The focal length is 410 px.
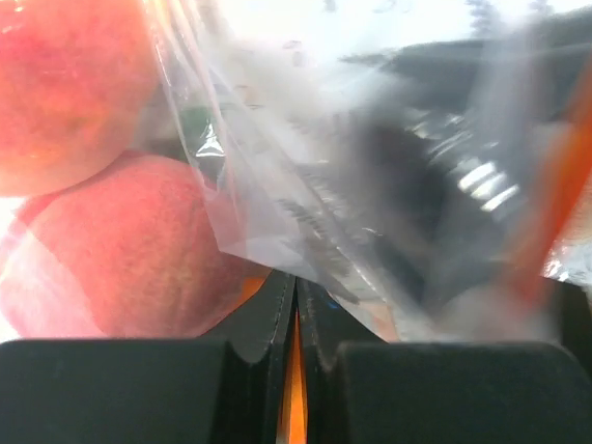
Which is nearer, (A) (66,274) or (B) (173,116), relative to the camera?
(A) (66,274)

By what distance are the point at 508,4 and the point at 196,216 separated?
13.3 cm

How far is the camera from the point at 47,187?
0.14 m

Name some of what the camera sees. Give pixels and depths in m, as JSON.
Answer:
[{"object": "bag", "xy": [318, 175], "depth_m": 0.172}, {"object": "orange-red round fruit", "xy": [54, 72], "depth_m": 0.131}]

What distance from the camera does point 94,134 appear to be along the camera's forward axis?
0.471ft

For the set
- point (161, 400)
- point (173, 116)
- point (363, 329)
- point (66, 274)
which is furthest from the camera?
point (173, 116)

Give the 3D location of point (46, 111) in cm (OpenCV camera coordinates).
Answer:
(-8.2, -3.6, 13.3)

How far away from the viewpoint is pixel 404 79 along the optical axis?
0.502 ft

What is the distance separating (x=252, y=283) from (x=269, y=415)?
0.11 m

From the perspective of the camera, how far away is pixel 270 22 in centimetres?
14.1

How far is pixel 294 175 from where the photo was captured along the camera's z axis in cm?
17.0

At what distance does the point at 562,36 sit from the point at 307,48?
93 millimetres

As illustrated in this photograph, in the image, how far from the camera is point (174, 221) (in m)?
0.14

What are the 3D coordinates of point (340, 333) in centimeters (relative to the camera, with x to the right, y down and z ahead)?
(0.9, 2.2, 8.1)

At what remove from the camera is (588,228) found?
0.19 m

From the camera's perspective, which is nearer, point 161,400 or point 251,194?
point 161,400

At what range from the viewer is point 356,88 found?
0.505ft

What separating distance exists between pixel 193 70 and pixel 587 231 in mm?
189
